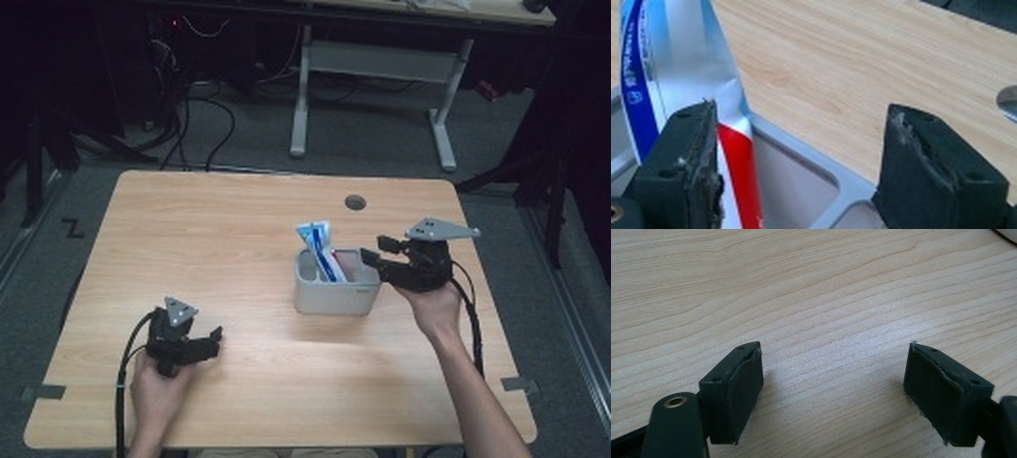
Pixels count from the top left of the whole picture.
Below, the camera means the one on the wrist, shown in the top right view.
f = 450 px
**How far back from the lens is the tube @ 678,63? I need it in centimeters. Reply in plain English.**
The camera sees the tube @ 678,63 at a depth of 15.4cm.

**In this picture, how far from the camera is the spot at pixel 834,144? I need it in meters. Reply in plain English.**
The spot at pixel 834,144 is at a depth of 0.327m.

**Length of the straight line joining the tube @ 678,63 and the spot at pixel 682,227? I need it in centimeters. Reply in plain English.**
Measured in 3D, the distance from the tube @ 678,63 to the spot at pixel 682,227 is 9.3cm.

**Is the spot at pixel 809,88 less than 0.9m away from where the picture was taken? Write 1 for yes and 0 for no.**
1

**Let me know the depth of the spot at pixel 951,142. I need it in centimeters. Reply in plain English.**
The spot at pixel 951,142 appears at a camera distance of 8.7cm.

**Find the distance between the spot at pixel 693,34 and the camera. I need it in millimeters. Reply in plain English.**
The distance from the camera to the spot at pixel 693,34 is 149mm.

